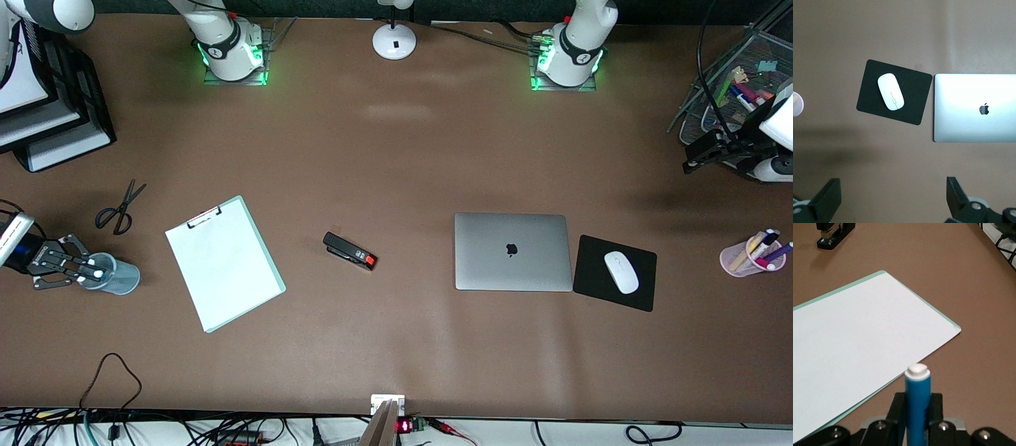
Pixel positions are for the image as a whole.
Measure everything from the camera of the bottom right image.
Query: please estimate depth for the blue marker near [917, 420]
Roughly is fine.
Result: 16 cm
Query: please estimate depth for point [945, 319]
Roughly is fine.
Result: 42 cm
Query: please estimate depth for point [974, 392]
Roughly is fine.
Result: 33 cm
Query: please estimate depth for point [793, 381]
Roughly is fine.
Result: 34 cm
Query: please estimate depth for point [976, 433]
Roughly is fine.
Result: 11 cm
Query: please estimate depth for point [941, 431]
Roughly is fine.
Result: 12 cm
